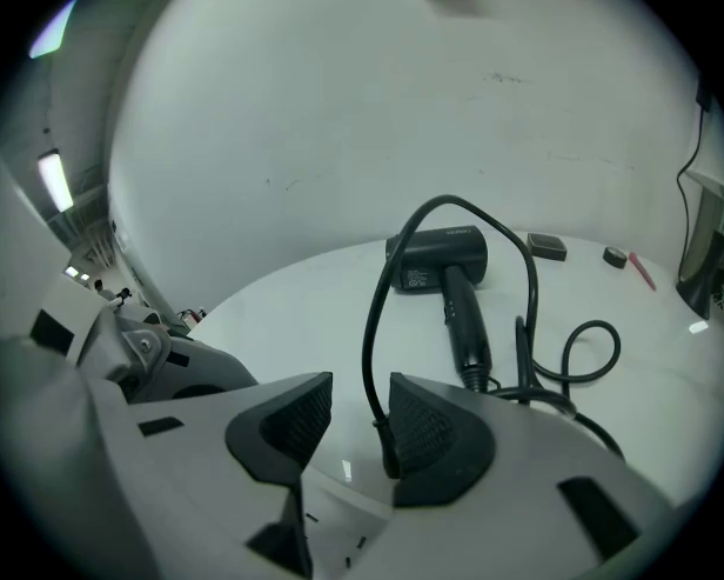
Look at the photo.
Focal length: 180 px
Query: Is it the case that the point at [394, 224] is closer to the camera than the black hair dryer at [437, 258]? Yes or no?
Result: no
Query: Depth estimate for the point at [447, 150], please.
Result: 26.5 centimeters
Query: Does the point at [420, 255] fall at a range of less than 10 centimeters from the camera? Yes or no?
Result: no
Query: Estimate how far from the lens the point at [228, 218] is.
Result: 50.7 centimeters
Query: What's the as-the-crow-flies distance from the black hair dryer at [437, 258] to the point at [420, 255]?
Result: 1.9 centimeters
